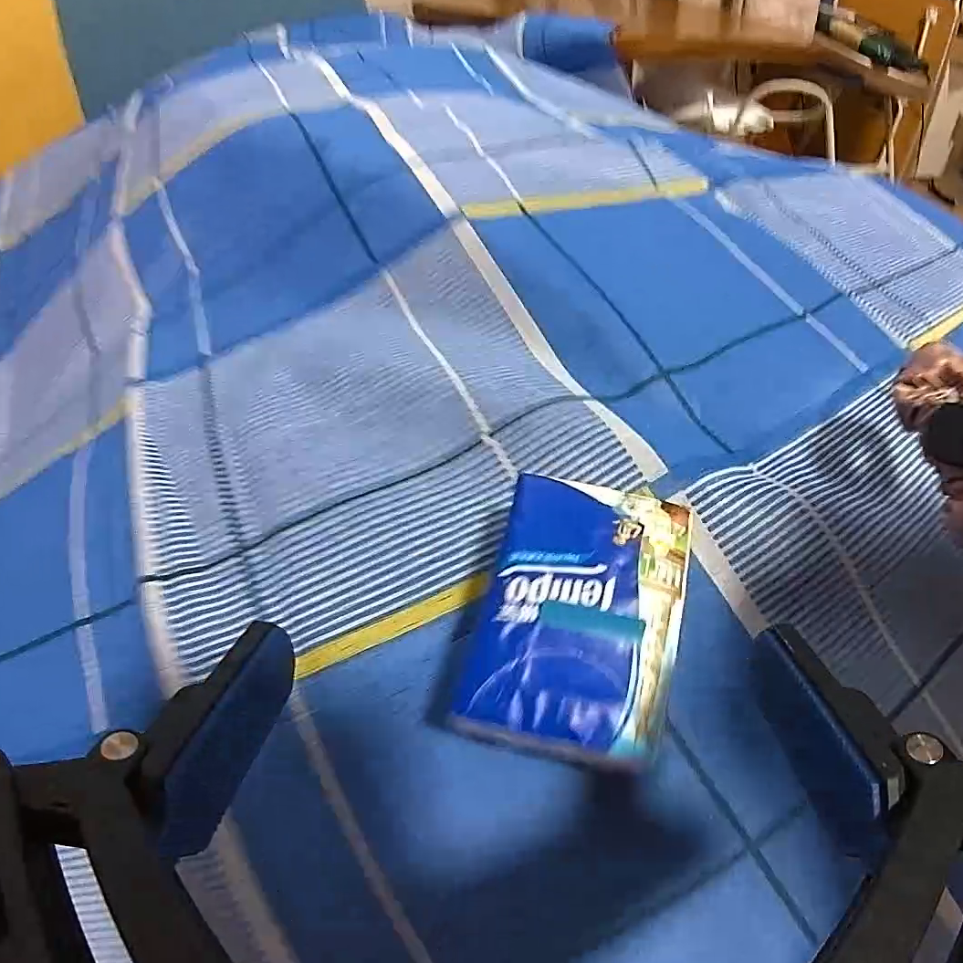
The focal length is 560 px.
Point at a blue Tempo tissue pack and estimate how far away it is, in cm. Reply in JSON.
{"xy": [571, 630], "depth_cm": 13.5}
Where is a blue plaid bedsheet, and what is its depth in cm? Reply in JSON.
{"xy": [343, 283], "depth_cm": 24.6}
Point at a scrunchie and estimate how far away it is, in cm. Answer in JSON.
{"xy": [936, 383], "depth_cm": 15.5}
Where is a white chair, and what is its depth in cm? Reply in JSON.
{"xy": [831, 130], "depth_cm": 111.3}
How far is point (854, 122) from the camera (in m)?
1.297
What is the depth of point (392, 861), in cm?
12.2
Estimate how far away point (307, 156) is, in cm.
25.5
